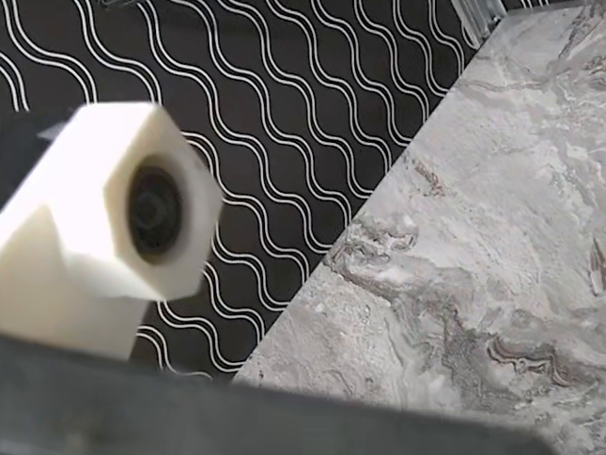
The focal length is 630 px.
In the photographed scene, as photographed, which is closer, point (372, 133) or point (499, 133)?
point (499, 133)

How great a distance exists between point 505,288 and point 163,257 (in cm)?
38.0

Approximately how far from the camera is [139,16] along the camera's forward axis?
60.2 centimetres

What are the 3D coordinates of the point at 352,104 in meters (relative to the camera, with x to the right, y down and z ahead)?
(0.060, -0.125, 0.737)

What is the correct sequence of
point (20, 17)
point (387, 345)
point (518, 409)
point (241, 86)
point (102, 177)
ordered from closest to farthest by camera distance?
point (102, 177) < point (518, 409) < point (387, 345) < point (20, 17) < point (241, 86)

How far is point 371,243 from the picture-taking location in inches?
24.25

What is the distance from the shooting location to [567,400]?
0.372 m

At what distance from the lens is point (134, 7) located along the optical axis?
1.969ft

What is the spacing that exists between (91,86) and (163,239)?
1.575ft

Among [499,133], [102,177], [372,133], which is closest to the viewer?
[102,177]

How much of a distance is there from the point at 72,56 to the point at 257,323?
0.967ft

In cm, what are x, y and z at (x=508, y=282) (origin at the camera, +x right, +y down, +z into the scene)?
(15.9, 4.1, 47.0)

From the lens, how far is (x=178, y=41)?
24.54 inches

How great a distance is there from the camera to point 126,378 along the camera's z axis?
4.7cm

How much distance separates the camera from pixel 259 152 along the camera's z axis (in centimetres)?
67.8

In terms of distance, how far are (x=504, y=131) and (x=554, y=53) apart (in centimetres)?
10.5

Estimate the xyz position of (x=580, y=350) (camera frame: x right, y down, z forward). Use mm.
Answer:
(183, 76, 391)

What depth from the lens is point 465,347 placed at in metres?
0.454

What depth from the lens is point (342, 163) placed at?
2.415 feet

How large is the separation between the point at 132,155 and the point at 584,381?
338 mm

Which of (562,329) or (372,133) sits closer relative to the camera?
(562,329)

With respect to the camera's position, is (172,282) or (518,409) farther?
(518,409)

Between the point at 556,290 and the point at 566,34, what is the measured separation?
1.054 feet
